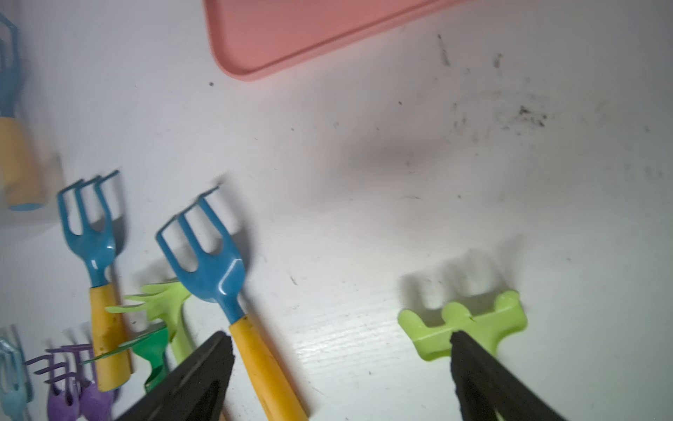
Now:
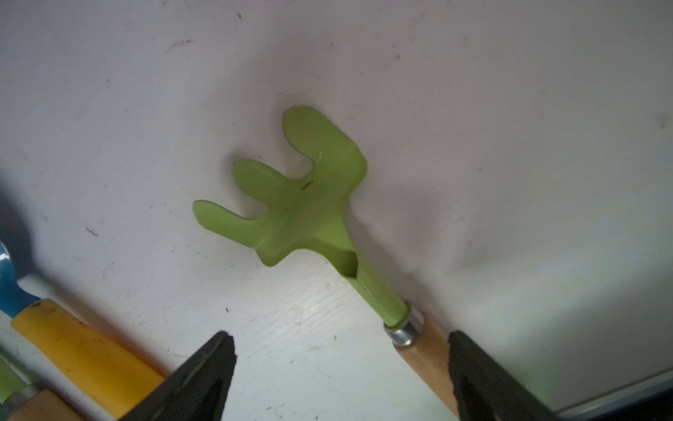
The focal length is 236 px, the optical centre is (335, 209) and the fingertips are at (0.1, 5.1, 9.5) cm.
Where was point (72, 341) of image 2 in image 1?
[259, 353]
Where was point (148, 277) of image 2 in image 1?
[319, 325]
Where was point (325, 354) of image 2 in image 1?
out of view
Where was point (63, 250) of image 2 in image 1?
[266, 284]
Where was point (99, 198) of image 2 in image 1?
[309, 262]
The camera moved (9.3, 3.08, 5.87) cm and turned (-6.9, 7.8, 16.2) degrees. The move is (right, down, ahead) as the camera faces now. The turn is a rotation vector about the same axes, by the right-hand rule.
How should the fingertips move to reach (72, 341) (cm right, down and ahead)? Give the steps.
Same point in image 1: (259, 353)
Lens distortion: small
Corrected for the turn = (259, 353) rotated by (6.9, -7.8, -16.2) degrees = (268, 341)
Disparity in x = 268 − 72 = 196 px
Pixels from centre = 268 − 335 = -67 px
Depth = (focal length × move right − pixels from centre × move ahead) ÷ disparity = (236 × 9.3 − (-67) × 5.87) ÷ 196 = (2194.8 − (-393.29)) ÷ 196 = 2588.09 ÷ 196 = 13.2 cm
Right of the camera ≈ -14.8 cm
Down from the camera ≈ 6.9 cm
Offset = (right, down, depth) − fingertips = (-14.8, 6.9, 13.2) − (0.1, 5.1, 9.5) = (-14.9, 1.8, 3.7) cm
Is that point where the fingertips would close? no
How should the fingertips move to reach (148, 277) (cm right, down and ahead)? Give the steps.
Same point in image 1: (319, 325)
Lens distortion: small
Corrected for the turn = (319, 325) rotated by (6.9, -7.8, -16.2) degrees = (316, 297)
Disparity in x = 316 − 148 = 168 px
Pixels from centre = 316 − 335 = -19 px
Depth = (focal length × move right − pixels from centre × move ahead) ÷ disparity = (236 × 9.3 − (-19) × 5.87) ÷ 168 = (2194.8 − (-111.53)) ÷ 168 = 2306.33 ÷ 168 = 13.7 cm
Right of the camera ≈ -10.9 cm
Down from the camera ≈ 3.7 cm
Offset = (right, down, depth) − fingertips = (-10.9, 3.7, 13.7) − (0.1, 5.1, 9.5) = (-11.0, -1.4, 4.2) cm
Is that point where the fingertips would close? no
